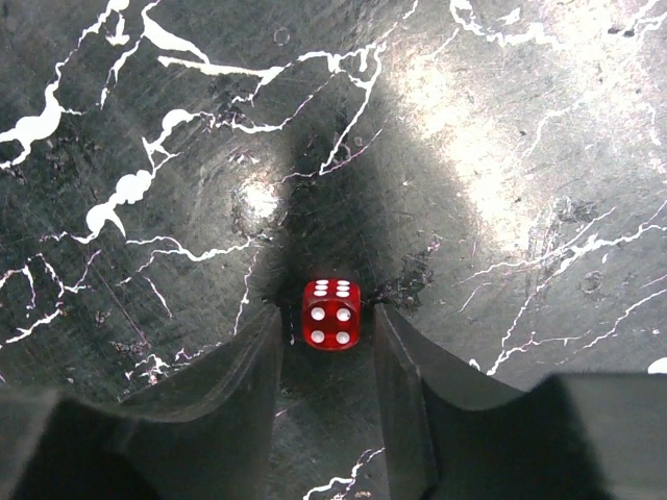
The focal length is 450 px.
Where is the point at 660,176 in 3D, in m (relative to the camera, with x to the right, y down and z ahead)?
(0.099, -0.022, 0.136)

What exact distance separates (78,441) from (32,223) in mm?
140

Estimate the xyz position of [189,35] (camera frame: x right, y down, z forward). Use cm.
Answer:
(-4.2, -6.2, 13.2)

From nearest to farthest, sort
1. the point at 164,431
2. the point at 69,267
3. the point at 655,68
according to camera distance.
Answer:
the point at 164,431 → the point at 655,68 → the point at 69,267

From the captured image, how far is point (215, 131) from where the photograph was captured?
139 mm

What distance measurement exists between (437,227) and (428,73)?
1.82 inches

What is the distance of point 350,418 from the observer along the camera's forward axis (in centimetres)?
16.5

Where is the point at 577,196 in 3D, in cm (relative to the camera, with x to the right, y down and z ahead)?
(7.6, -1.7, 13.9)

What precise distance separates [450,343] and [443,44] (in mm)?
95

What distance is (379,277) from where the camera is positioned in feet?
0.49

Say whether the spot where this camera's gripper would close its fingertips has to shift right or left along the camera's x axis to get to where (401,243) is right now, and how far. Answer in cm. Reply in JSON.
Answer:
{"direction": "right", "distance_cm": 2.4}

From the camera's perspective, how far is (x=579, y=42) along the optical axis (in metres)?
0.13

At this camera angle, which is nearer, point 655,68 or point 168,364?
point 655,68

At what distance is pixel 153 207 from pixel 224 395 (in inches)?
3.53

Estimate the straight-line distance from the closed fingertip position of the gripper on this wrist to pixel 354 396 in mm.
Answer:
36

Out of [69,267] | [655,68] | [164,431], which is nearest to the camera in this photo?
[164,431]

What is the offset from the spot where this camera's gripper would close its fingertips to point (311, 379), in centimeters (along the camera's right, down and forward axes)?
(-0.6, 2.6, 1.2)

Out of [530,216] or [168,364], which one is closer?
[530,216]

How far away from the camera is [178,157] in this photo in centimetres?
14.2

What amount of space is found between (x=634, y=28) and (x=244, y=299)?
14.2cm

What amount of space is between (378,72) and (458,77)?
0.02 metres

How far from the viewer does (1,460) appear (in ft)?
0.10

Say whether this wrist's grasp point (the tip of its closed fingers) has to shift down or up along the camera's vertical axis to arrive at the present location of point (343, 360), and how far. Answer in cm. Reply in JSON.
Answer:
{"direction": "down", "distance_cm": 1.8}

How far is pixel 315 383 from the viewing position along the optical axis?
16.2cm

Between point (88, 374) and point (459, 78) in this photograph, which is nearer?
point (459, 78)

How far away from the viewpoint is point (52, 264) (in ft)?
0.50

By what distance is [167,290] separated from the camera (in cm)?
15.4
